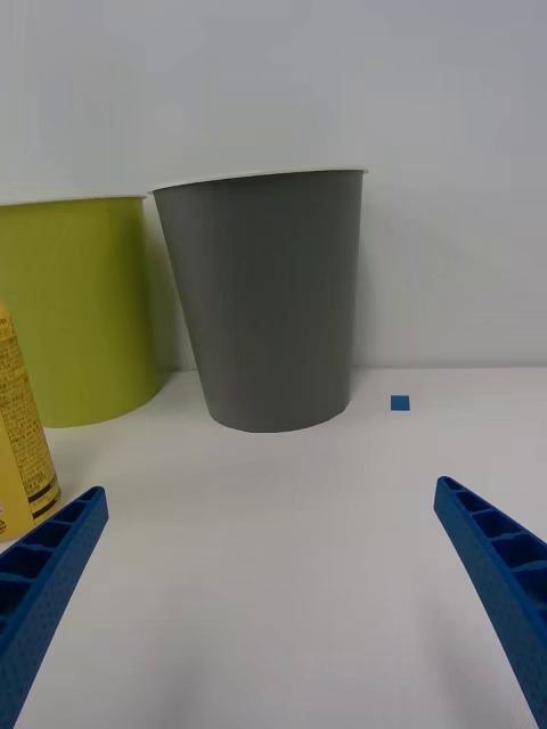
### What's the minimum gripper opening that fits around the gray bin @ column 267, row 292 (cm)?
Around 16.0 centimetres, I'd say.

### How distant is the light green bin @ column 76, row 300 from the yellow bottle @ column 29, row 486 (cm)?
That's roughly 19.7 centimetres.

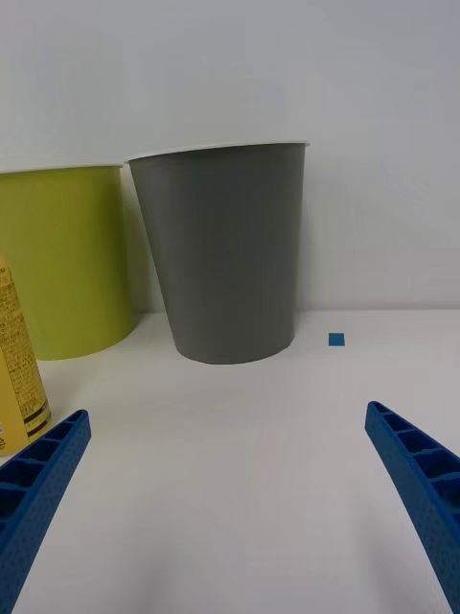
### How distant is the gray bin @ column 224, row 246 from the light green bin @ column 64, row 247 (cm)?
That's roughly 19.6 centimetres.

